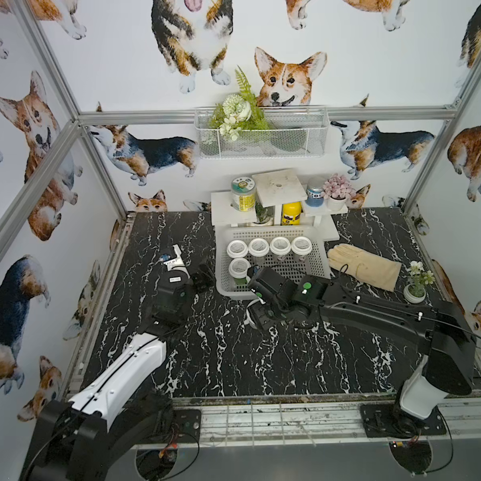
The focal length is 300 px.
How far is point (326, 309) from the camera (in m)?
0.531
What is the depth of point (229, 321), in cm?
93.7
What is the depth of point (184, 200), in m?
1.238
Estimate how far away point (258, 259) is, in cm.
103.2
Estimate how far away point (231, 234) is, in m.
1.048
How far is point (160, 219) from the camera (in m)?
1.224
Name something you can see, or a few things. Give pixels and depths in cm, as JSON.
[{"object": "white plastic perforated basket", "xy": [317, 265], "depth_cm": 98.7}, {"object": "beige work glove", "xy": [356, 260], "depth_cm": 107.7}, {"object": "yellow jar on shelf", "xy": [291, 213], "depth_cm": 109.9}, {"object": "small green plant under shelf", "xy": [263, 214], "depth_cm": 112.4}]
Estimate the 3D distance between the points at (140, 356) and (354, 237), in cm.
87.9
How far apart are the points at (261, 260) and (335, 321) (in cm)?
52.5
